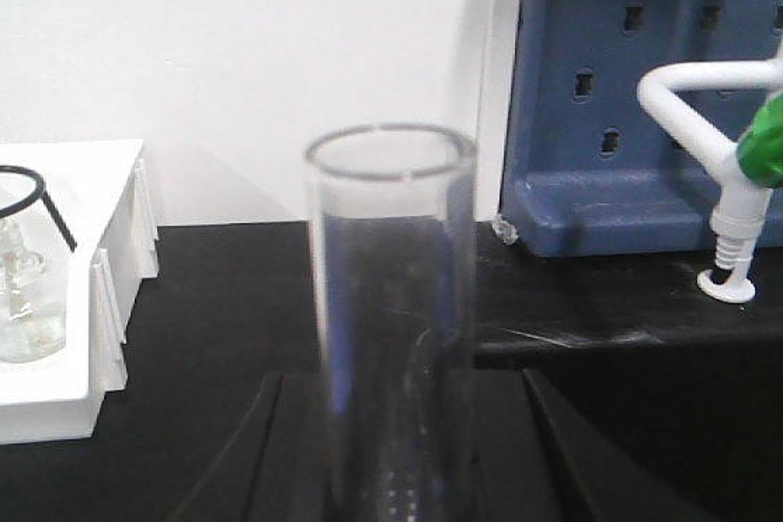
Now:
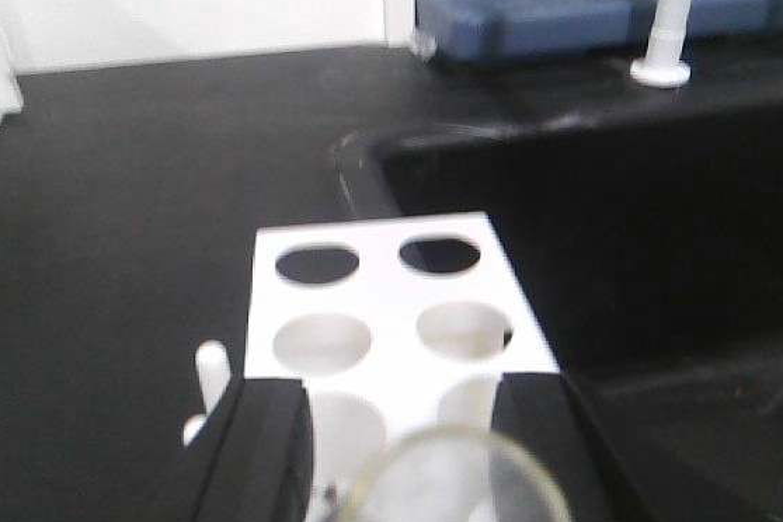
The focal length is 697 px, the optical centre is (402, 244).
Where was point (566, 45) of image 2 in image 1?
[638, 250]
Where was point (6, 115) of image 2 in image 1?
[143, 279]
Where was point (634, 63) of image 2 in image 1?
[702, 276]
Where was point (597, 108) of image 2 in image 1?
[663, 323]
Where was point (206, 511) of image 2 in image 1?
on the gripper
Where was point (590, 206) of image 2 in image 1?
[651, 410]
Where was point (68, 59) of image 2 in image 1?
[195, 218]
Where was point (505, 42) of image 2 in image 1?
[582, 244]
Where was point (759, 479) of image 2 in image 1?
out of view
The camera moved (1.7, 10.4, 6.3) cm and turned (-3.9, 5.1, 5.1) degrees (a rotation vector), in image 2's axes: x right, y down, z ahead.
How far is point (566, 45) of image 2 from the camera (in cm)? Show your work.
Match in image 1: (638, 250)
Lens distortion: small
Corrected for the turn = (638, 250) rotated by (3.9, -5.1, -5.1) degrees = (569, 185)
Parallax in y = 185 − 45 = 140 px
Pixels from centre = 185 − 244 = -59 px
Depth = (focal length × move down − pixels from centre × move ahead) ÷ parallax = (697 × 10.4 − (-59) × 6.3) ÷ 140 = (7248.8 − (-371.7)) ÷ 140 = 7620.5 ÷ 140 = 54.4 cm
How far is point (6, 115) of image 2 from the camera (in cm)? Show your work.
Match in image 1: (143, 279)
Lens distortion: small
Corrected for the turn = (143, 279) rotated by (3.9, -5.1, -5.1) degrees = (73, 259)
Parallax in y = 259 − 115 = 144 px
Pixels from centre = 259 − 244 = 15 px
Depth = (focal length × move down − pixels from centre × move ahead) ÷ parallax = (697 × 10.4 − 15 × 6.3) ÷ 144 = (7248.8 − 94.5) ÷ 144 = 7154.3 ÷ 144 = 49.7 cm
